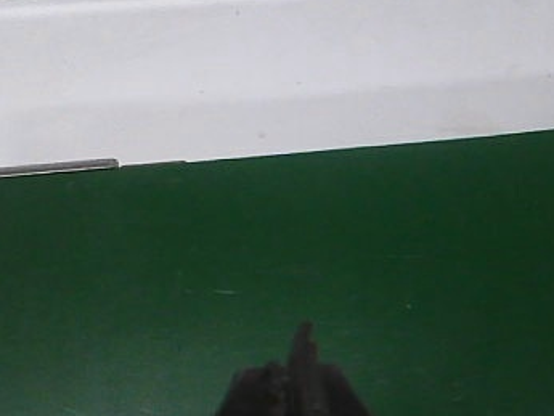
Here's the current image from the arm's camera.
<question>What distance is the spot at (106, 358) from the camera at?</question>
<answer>34.7 centimeters.</answer>
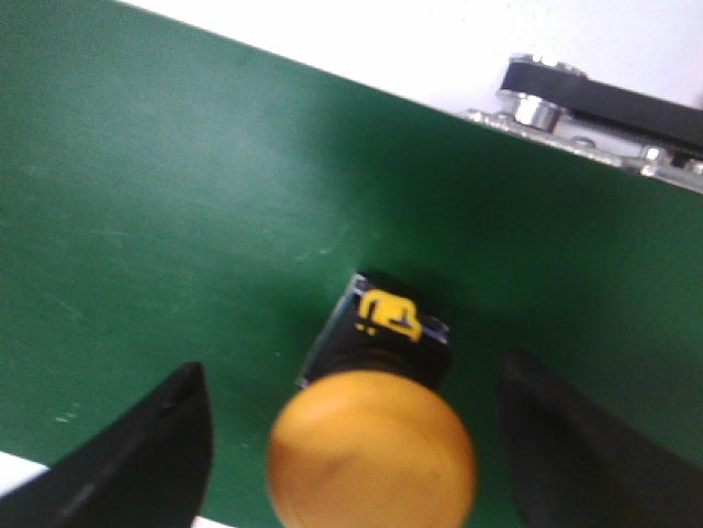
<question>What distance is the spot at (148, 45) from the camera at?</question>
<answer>15.0 centimeters.</answer>
